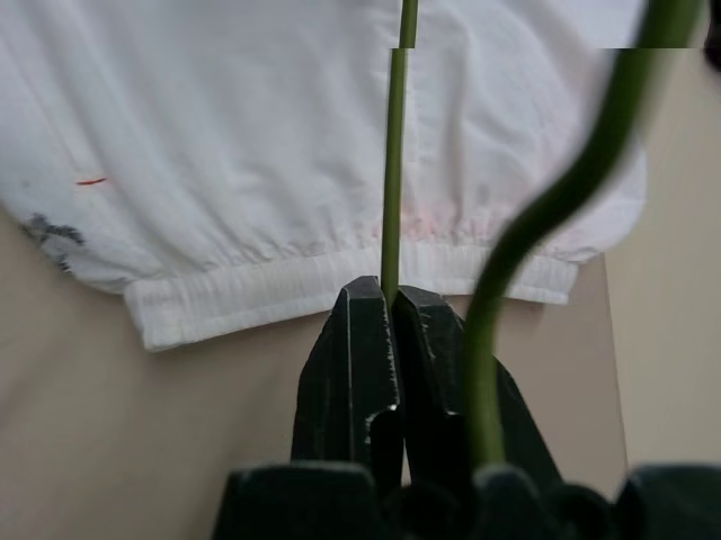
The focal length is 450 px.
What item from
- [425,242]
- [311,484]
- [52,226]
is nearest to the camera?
[311,484]

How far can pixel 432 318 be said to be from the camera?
7.2 cm

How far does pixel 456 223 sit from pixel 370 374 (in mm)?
185

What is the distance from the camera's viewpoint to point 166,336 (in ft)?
0.505

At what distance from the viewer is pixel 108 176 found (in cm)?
16.6

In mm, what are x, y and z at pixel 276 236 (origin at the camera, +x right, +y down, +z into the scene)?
(-34, -14, 191)

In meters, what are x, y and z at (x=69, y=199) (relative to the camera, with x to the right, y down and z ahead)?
(-0.102, -0.025, 0.156)

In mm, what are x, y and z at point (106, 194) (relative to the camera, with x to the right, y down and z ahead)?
(-92, -28, 163)

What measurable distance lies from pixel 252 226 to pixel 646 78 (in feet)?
0.509

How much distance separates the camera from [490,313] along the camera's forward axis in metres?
0.062

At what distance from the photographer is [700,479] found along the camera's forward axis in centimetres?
4.9

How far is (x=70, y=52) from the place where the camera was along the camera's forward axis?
0.559 feet

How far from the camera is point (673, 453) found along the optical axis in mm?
327

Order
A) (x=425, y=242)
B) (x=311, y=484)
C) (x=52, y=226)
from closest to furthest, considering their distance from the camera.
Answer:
(x=311, y=484) < (x=52, y=226) < (x=425, y=242)

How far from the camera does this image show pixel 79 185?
159 mm

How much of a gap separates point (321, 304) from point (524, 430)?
0.441ft

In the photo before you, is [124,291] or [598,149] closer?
[598,149]

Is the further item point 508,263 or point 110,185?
point 110,185

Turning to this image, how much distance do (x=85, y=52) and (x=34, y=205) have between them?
0.066 meters

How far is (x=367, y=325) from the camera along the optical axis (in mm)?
71

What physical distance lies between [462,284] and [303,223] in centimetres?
9.0

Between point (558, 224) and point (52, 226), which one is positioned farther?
point (52, 226)
